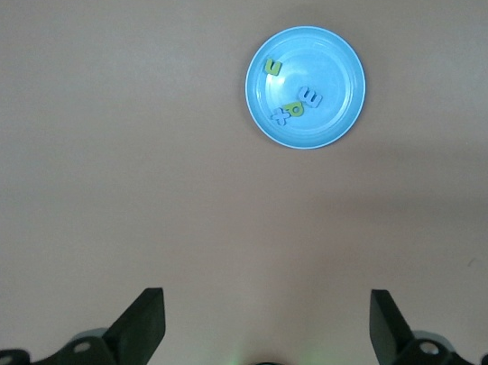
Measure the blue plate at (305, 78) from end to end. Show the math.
Physical span: about 19.9 cm
Edge pixels: (305, 26), (305, 148)
Span in pixels = 148 - 26 = 122 px
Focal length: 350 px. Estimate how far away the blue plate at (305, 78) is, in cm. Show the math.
Depth = focal length * physical span / span in pixels = 350 * 19.9 / 122 = 57.1 cm
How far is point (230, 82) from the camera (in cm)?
60.5
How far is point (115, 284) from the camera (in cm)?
69.2
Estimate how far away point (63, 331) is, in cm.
71.5
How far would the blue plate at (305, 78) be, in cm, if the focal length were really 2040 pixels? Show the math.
Depth = focal length * physical span / span in pixels = 2040 * 19.9 / 122 = 332.8 cm
